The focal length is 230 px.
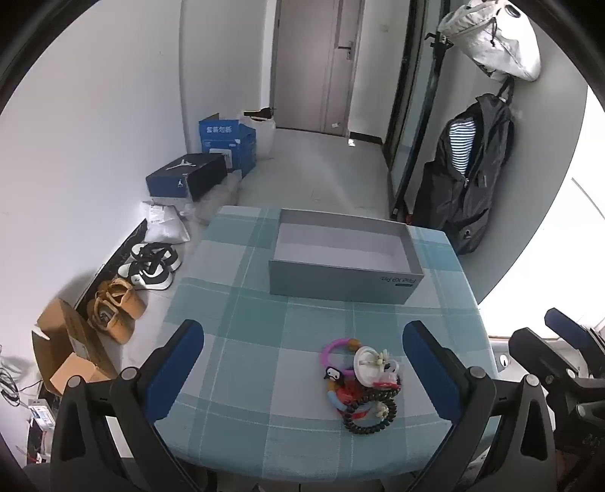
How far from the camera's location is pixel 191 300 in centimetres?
27.0

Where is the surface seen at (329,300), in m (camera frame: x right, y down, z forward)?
(0.035, 0.054, 0.292)

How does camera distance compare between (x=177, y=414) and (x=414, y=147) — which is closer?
(x=177, y=414)

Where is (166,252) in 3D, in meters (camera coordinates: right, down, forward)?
(-0.509, -0.021, 0.773)

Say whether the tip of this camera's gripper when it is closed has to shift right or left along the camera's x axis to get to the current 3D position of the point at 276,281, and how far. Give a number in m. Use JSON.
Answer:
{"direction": "left", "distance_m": 0.029}

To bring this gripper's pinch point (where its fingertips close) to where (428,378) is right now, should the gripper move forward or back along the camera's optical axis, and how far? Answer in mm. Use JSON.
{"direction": "back", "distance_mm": 53}

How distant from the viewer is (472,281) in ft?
1.69

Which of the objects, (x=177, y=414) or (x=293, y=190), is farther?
(x=293, y=190)

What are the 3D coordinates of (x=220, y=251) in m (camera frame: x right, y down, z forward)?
(-0.121, -0.009, 0.332)

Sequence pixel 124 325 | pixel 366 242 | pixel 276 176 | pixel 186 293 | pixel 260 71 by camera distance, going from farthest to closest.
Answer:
1. pixel 260 71
2. pixel 276 176
3. pixel 124 325
4. pixel 366 242
5. pixel 186 293

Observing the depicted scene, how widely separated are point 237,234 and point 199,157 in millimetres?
925

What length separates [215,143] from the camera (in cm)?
121.3

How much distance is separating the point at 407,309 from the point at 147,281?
82.8cm

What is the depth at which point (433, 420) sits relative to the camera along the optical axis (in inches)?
7.20

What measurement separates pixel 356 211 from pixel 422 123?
589mm

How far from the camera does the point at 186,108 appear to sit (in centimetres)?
100.4

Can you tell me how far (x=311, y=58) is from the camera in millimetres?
1691

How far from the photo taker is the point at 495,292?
1.387 feet

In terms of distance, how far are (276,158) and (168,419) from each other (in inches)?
68.26

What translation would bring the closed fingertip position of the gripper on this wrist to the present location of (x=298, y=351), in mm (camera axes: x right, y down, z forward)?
(-4, 68, 112)

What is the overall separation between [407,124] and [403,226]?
4.009 feet

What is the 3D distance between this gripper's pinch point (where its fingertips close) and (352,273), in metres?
0.14

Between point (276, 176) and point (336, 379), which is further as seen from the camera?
point (276, 176)

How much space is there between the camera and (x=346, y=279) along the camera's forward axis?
10.22 inches

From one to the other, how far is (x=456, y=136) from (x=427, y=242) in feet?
0.83

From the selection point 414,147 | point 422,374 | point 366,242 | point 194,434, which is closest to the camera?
point 422,374

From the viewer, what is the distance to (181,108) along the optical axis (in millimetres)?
972
